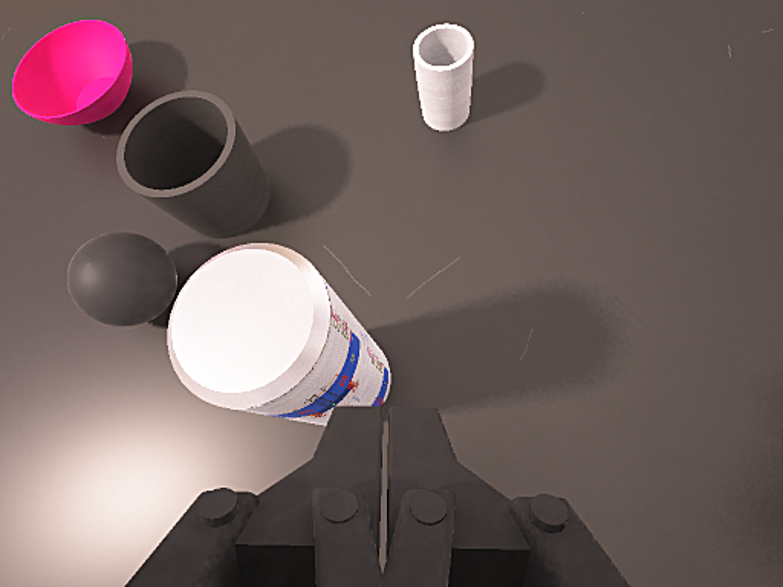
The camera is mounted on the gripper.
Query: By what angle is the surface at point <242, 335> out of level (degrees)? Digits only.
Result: 0
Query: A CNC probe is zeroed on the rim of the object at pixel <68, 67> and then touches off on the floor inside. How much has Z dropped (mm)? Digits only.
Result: 31
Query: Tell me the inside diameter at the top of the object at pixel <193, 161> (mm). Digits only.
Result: 63
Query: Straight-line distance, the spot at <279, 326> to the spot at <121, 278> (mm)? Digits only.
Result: 161
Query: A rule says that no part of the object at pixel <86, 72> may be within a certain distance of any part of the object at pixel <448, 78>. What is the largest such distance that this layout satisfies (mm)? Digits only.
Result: 211
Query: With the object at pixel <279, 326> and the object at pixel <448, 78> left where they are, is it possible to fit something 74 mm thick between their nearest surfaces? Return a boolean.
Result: true
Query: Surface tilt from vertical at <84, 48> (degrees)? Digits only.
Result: 37
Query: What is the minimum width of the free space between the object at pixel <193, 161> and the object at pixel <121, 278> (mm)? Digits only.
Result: 18
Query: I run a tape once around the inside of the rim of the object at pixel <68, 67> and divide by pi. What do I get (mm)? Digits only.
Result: 87
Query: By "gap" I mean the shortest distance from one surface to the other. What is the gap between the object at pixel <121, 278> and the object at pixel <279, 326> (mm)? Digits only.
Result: 89
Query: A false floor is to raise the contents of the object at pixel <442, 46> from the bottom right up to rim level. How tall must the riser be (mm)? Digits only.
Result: 45
